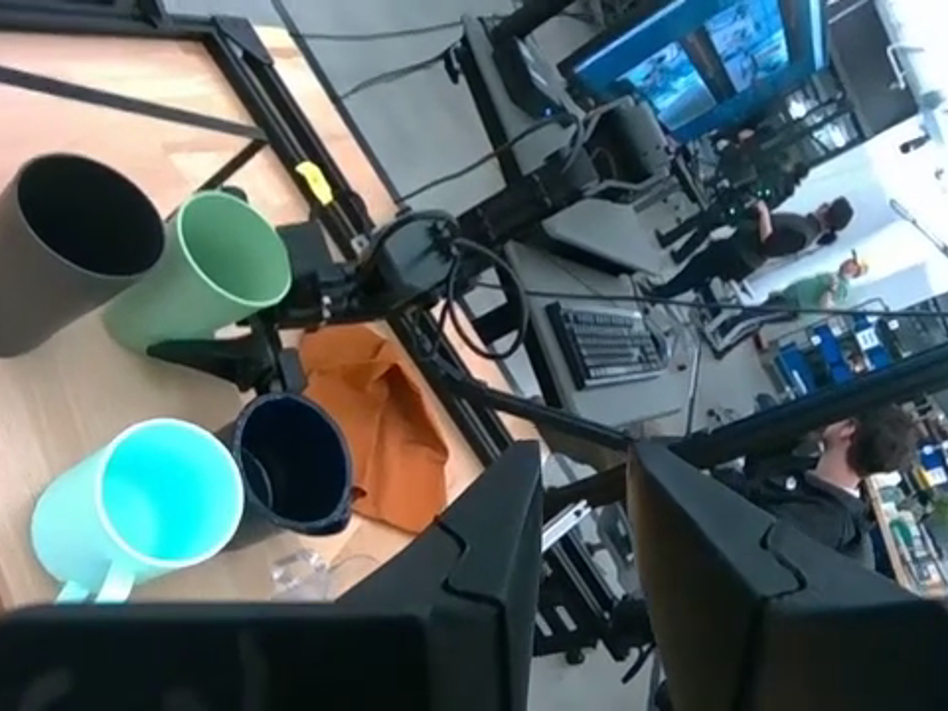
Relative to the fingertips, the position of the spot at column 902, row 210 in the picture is higher.
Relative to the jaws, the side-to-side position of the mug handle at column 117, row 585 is 0.225 meters to the left.
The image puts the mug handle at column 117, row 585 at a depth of 0.330 meters.
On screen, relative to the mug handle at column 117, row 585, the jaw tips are higher.
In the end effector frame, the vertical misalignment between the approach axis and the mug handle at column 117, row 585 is 0.167 meters down.
